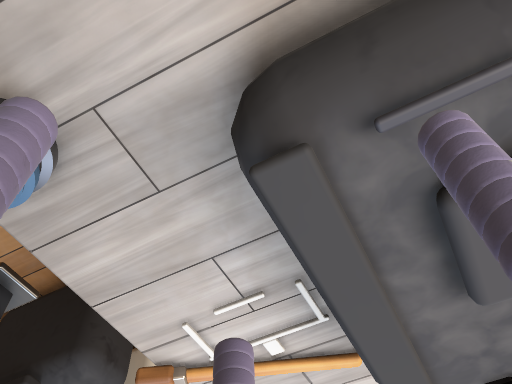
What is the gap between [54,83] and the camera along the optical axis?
1.491ft

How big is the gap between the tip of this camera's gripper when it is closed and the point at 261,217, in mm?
434

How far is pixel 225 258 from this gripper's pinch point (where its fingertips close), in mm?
479

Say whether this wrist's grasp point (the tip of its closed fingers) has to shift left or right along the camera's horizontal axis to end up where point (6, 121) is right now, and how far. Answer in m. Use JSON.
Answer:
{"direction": "left", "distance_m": 0.046}

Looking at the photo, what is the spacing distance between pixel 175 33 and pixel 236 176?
0.558 ft

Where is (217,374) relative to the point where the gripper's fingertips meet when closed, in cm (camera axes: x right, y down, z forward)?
(-0.8, 5.2, 2.0)

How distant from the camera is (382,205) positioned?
0.37 metres

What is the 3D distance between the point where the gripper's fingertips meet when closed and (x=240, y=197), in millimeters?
415

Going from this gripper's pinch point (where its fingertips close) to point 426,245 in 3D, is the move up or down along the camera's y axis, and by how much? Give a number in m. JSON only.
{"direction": "down", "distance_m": 0.039}

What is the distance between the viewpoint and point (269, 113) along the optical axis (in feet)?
1.16

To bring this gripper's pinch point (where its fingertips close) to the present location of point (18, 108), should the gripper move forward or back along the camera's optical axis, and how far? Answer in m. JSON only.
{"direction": "back", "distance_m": 0.030}

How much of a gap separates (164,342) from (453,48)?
1.872 ft

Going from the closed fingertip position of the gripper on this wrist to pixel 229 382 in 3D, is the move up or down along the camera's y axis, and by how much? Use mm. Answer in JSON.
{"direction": "down", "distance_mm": 53}

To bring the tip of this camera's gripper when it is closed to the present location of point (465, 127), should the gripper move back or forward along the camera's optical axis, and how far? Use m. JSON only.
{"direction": "back", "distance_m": 0.027}

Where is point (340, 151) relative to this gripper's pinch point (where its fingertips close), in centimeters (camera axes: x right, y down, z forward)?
(6.8, -3.7, 21.3)

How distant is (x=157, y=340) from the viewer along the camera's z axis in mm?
693

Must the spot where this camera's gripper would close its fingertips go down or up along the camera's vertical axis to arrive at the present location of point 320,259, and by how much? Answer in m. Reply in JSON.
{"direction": "down", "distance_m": 0.049}

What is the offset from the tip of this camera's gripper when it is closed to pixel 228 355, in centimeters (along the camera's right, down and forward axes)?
(-0.4, 4.7, 2.3)

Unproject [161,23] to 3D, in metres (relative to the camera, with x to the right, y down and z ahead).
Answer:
(-0.087, -0.155, 0.425)

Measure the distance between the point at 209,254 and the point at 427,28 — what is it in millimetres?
381
